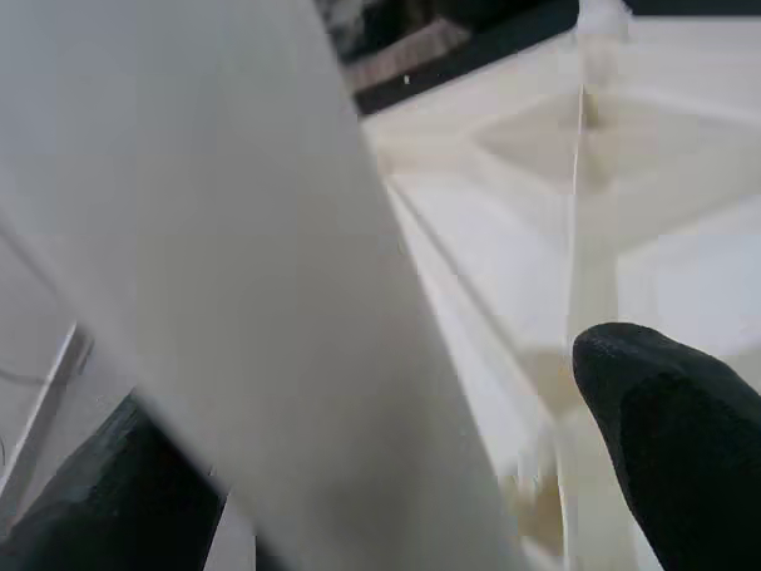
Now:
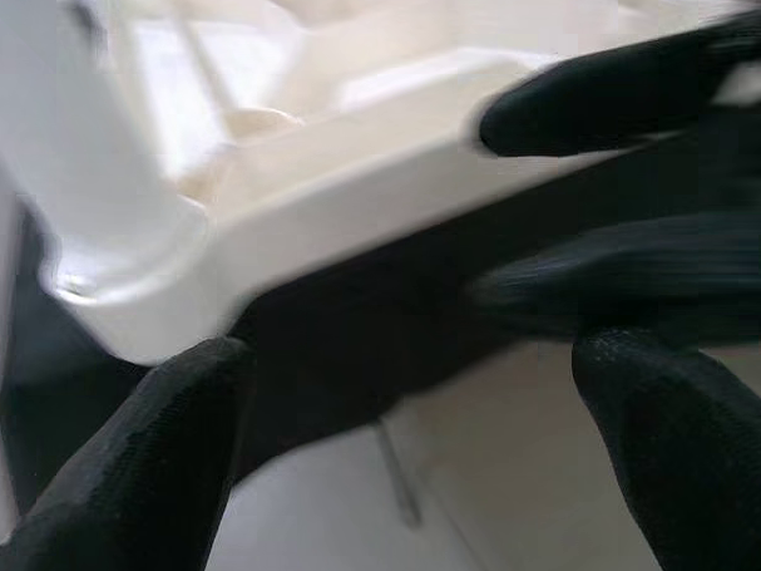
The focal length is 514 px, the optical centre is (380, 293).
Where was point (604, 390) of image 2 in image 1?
on the gripper
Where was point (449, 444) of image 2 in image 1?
out of view
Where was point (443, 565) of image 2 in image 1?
out of view
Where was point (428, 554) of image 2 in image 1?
out of view
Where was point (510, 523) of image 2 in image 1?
out of view
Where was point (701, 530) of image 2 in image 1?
on the gripper
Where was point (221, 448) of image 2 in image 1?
on the gripper
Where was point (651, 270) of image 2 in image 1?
moved
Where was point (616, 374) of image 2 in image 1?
on the gripper
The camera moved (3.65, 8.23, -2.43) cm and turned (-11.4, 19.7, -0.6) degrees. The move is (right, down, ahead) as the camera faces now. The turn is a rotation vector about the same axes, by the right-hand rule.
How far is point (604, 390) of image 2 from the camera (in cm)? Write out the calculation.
Same point in image 1: it moves with the camera, so can't triangulate
Depth by eye ≈ 8.7 cm
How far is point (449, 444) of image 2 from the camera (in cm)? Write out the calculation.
Same point in image 1: out of view, so can't triangulate
Depth by eye ≈ 87.9 cm
